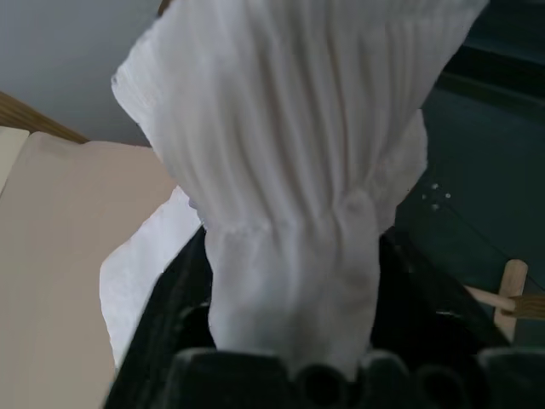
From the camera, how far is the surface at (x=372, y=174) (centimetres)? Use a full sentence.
The range from the camera to the surface at (x=372, y=174) is 6.7 centimetres.

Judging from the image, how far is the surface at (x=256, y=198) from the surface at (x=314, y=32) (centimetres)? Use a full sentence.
The direct distance between the surface at (x=256, y=198) and the surface at (x=314, y=32) works out to 3.2 centimetres.

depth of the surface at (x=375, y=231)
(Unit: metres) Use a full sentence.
From the viewpoint of this photo, the surface at (x=375, y=231) is 0.066 metres away.

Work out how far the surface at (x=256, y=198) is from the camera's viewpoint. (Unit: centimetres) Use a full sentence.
The distance from the camera to the surface at (x=256, y=198) is 6.2 centimetres.

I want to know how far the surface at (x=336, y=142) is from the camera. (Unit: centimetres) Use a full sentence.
In camera coordinates, the surface at (x=336, y=142) has a depth of 6.2 centimetres.

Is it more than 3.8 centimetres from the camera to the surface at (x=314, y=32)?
Yes

